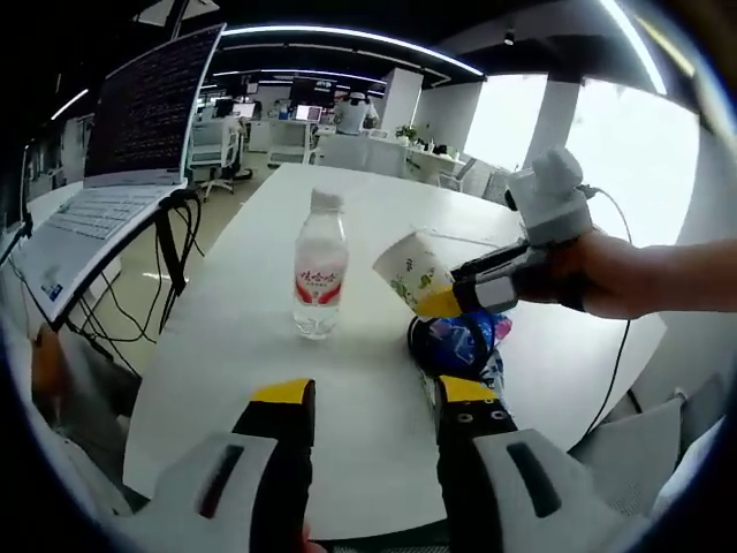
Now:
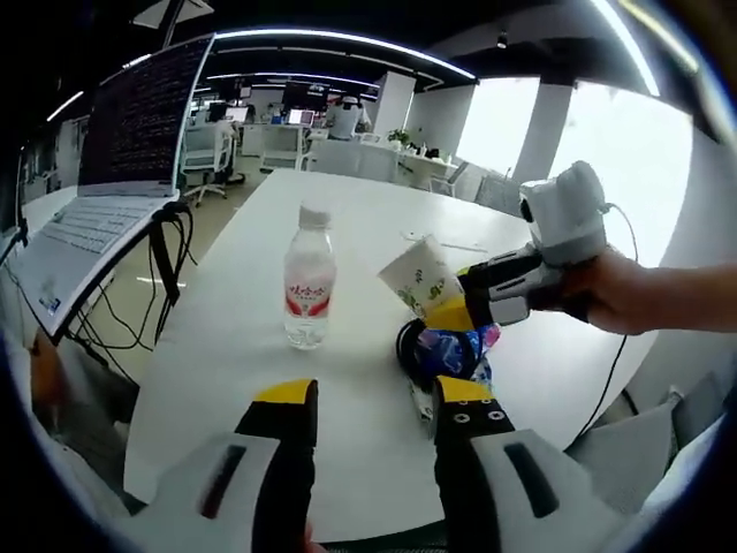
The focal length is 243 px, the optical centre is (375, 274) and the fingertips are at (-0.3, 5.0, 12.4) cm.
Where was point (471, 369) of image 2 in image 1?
[483, 361]
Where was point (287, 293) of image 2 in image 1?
[297, 278]
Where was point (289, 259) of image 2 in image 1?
[300, 244]
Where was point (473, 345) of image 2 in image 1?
[485, 336]
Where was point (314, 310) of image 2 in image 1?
[325, 297]
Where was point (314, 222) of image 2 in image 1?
[327, 206]
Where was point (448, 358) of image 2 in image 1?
[460, 350]
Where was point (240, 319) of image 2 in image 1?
[246, 310]
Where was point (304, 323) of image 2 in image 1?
[314, 311]
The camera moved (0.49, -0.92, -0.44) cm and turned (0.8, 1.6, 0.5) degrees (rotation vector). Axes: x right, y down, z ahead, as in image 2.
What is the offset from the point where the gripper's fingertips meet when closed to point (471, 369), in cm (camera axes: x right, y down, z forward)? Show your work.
In image 1: (483, 361)
Lens distortion: too large to triangulate
Depth: about 27.2 cm
Right of the camera: about 12.1 cm
Down from the camera: about 11.9 cm
Offset = (right, down, depth) - fingertips = (12.1, 11.9, 27.2) - (-0.3, 5.0, 12.4) = (12.4, 6.9, 14.8) cm
Between the fingers? no
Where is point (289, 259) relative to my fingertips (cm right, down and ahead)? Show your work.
In image 1: (300, 244)
Lens distortion: too large to triangulate
Depth: about 21.7 cm
Right of the camera: about -8.0 cm
Down from the camera: about -1.3 cm
Offset = (right, down, depth) - fingertips = (-8.0, -1.3, 21.7) - (-0.3, 5.0, 12.4) = (-7.7, -6.3, 9.3) cm
Between the fingers? no
